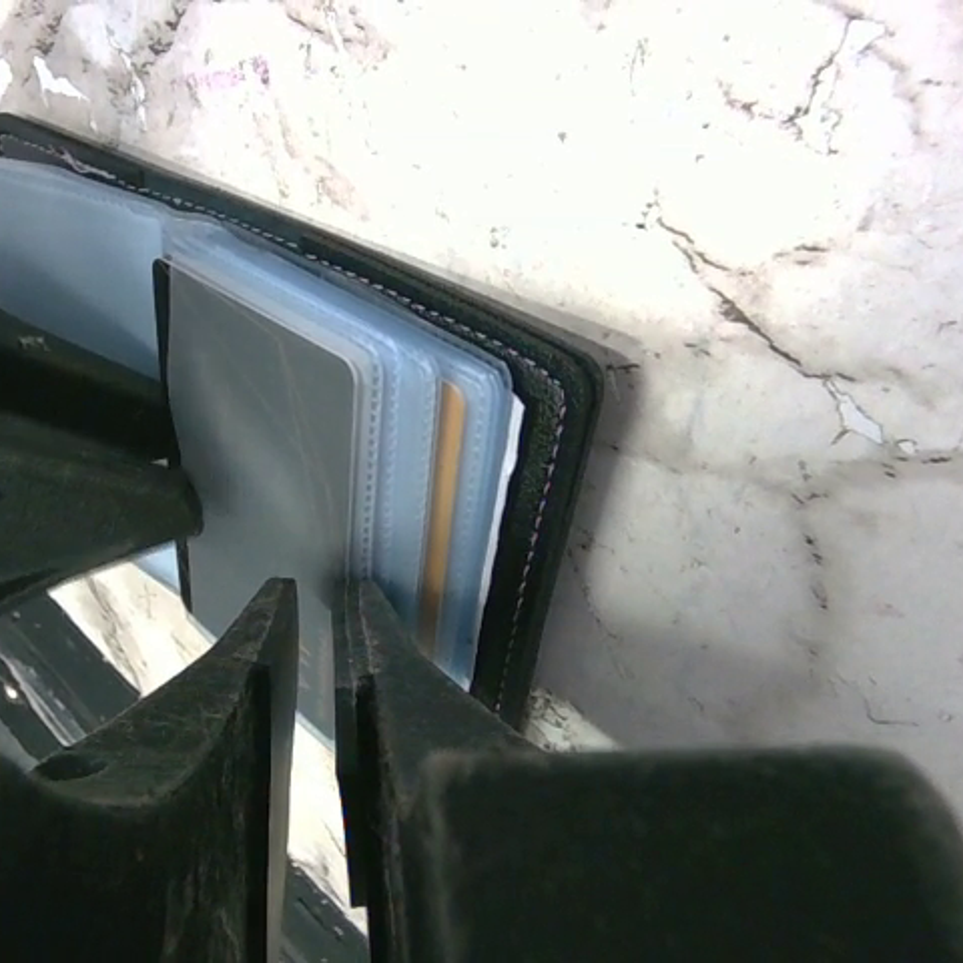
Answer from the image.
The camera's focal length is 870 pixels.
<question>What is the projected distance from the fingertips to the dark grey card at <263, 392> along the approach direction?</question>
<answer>Approx. 0.027 m.</answer>
